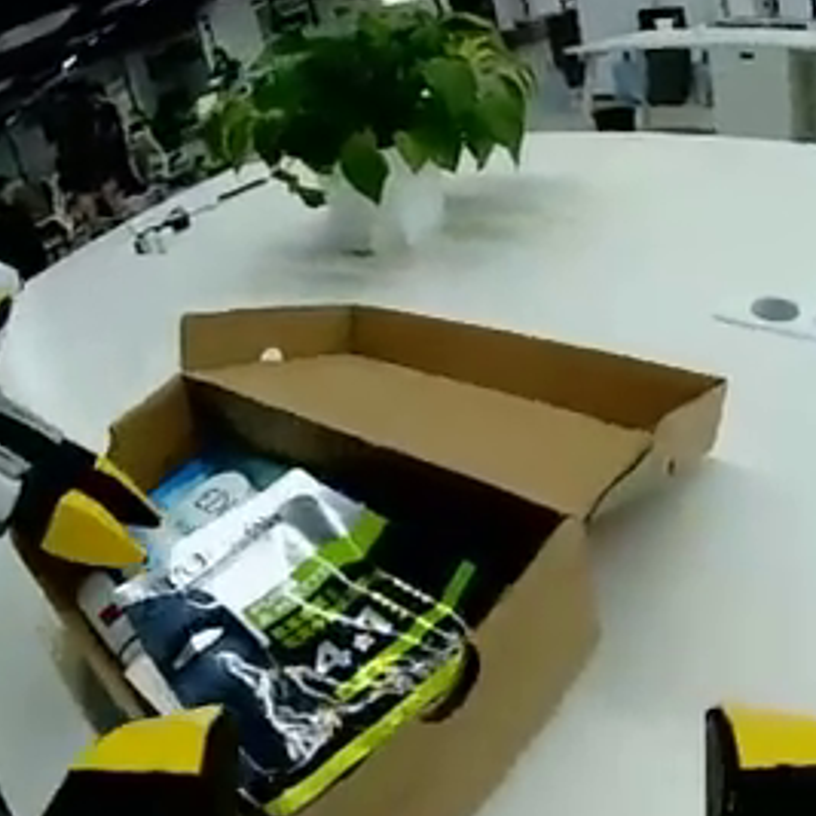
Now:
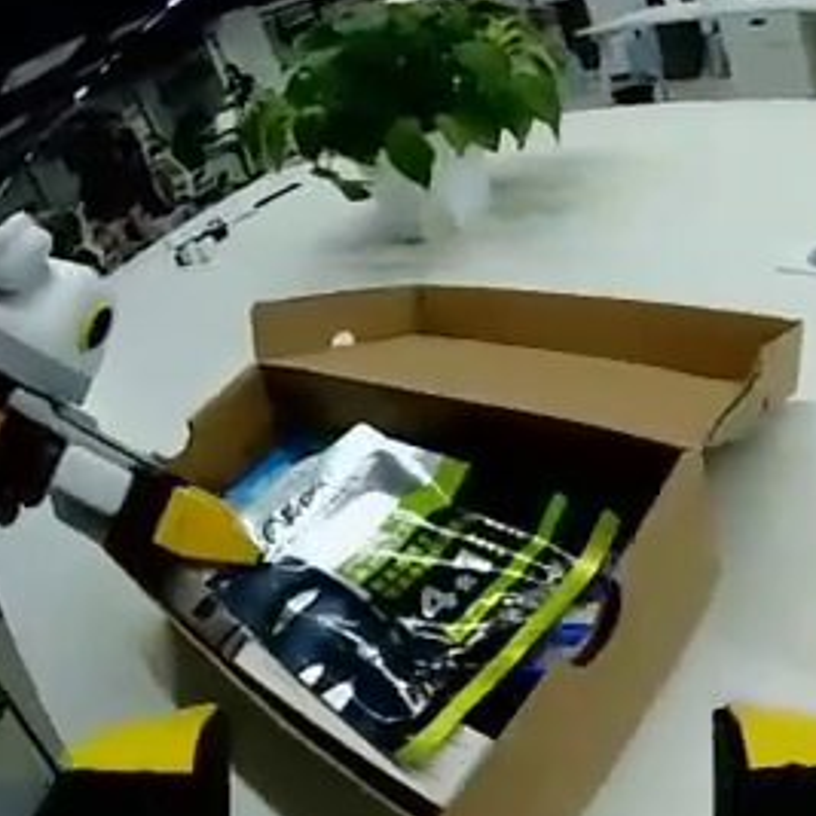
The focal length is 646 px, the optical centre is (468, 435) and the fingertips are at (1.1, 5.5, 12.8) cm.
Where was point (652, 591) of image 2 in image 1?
[516, 655]
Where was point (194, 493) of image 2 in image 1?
[80, 504]
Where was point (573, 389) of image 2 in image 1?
[478, 433]
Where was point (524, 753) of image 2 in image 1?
[371, 797]
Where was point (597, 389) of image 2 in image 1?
[503, 435]
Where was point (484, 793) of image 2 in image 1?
out of view
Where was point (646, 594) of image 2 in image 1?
[508, 658]
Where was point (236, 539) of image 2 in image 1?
[124, 548]
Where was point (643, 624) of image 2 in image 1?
[505, 686]
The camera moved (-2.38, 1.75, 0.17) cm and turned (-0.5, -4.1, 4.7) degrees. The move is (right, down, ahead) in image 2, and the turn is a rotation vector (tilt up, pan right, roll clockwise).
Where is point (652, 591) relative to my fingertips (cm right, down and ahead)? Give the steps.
Match in image 1: (516, 655)
Lens distortion: too large to triangulate
Depth ≈ 20.5 cm
Right of the camera ≈ 6.2 cm
Down from the camera ≈ 5.2 cm
From the fingertips = (right, down, depth) - fingertips = (6.2, 5.2, 20.5) - (1.1, 5.5, 12.8) = (5.1, -0.3, 7.7) cm
Would the fingertips close on that exact spot? no
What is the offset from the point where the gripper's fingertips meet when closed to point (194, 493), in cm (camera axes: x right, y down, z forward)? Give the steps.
Match in image 1: (80, 504)
Lens distortion: too large to triangulate
Depth ≈ 26.1 cm
Right of the camera ≈ -11.9 cm
Down from the camera ≈ 2.5 cm
From the fingertips = (right, down, depth) - fingertips = (-11.9, 2.5, 26.1) - (1.1, 5.5, 12.8) = (-13.0, -3.0, 13.3) cm
Would the fingertips close on that exact spot? no
